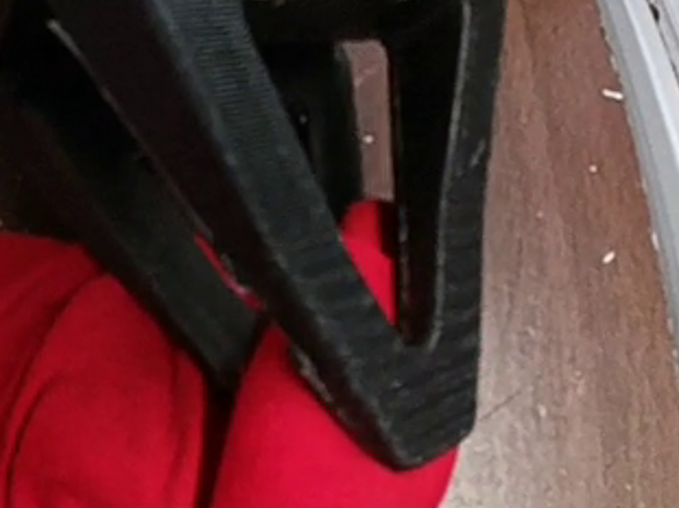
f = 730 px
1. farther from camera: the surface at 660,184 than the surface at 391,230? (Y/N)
Y
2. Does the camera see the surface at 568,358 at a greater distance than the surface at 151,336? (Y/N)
Y
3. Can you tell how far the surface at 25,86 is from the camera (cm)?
Around 9.9 cm.
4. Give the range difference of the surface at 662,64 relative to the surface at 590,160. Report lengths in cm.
Approximately 3.2 cm.
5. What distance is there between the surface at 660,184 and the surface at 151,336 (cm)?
Just about 13.1 cm.
